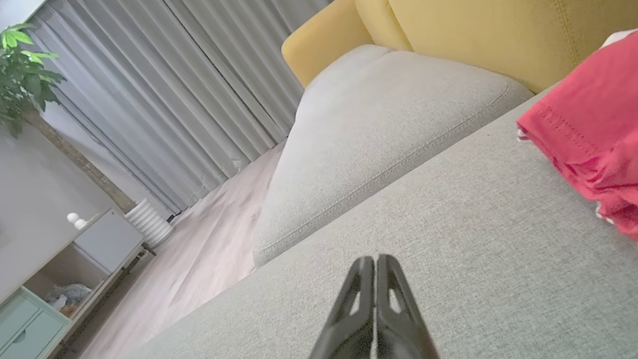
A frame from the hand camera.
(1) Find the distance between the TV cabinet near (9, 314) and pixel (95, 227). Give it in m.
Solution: 0.85 m
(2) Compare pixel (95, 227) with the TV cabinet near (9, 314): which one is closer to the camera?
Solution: the TV cabinet near (9, 314)
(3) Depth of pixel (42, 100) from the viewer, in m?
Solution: 2.92 m
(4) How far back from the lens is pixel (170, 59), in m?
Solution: 3.61 m
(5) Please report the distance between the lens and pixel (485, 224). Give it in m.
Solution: 0.23 m
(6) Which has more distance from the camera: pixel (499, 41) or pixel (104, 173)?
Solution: pixel (104, 173)
